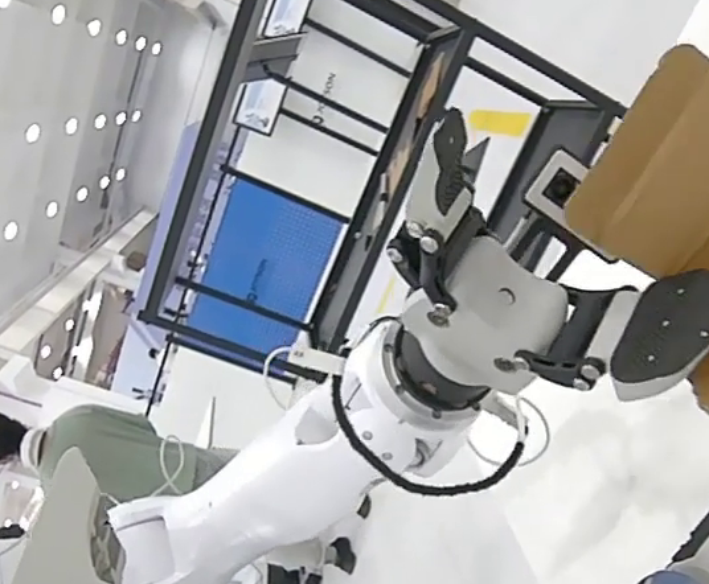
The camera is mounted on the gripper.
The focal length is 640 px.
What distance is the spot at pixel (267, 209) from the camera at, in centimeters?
The depth is 496.8 cm.
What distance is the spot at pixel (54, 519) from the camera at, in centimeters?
The depth is 10.5 cm.
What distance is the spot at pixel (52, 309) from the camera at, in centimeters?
The depth is 589.2 cm.
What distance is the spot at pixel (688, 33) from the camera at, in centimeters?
The depth is 57.5 cm.
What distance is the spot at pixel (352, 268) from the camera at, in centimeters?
The depth is 166.9 cm.
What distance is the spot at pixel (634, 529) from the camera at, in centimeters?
The depth is 38.9 cm.
